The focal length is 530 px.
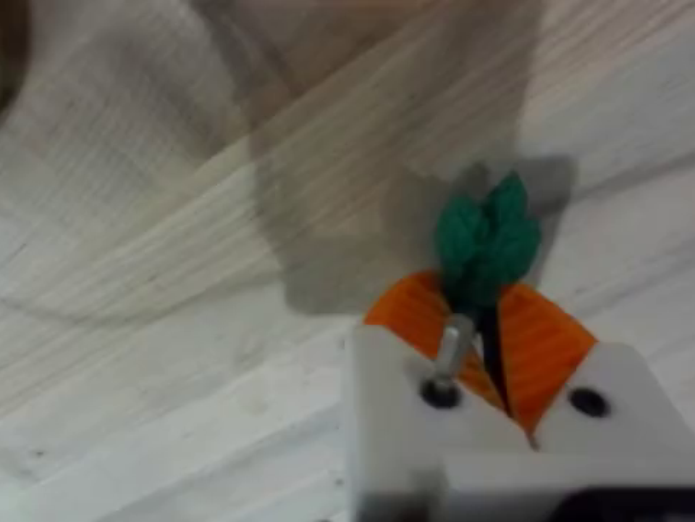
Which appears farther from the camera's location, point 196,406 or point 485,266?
point 196,406

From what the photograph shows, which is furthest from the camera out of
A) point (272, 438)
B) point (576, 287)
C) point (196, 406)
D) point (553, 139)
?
point (272, 438)

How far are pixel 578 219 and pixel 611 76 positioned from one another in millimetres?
56

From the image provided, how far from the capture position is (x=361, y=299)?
0.220 m

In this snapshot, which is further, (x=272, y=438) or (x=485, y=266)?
(x=272, y=438)

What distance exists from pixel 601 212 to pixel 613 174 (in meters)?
0.016

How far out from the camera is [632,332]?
0.830 feet

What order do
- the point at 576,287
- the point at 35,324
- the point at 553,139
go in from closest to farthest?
the point at 553,139 < the point at 35,324 < the point at 576,287

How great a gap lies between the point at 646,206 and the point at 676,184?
12mm

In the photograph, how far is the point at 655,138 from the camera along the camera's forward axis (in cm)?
18.9

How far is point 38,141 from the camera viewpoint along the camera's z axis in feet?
0.538

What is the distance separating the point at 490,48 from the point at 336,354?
14.0 centimetres

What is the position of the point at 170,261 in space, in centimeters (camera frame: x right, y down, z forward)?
(-6.7, 0.0, 19.8)

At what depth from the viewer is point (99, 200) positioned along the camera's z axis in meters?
0.179

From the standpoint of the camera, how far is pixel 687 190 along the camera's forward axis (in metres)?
0.205

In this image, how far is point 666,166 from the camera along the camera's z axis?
0.197 metres

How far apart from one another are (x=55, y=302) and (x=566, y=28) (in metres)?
0.204

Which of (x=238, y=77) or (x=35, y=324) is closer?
(x=238, y=77)

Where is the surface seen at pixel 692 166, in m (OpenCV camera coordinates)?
(0.126, -0.035, 0.198)

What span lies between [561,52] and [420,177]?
0.057m

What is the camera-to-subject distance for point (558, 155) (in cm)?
18.9

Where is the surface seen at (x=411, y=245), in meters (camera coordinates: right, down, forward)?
(0.025, -0.006, 0.206)

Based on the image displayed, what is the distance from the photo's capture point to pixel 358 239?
0.662 feet
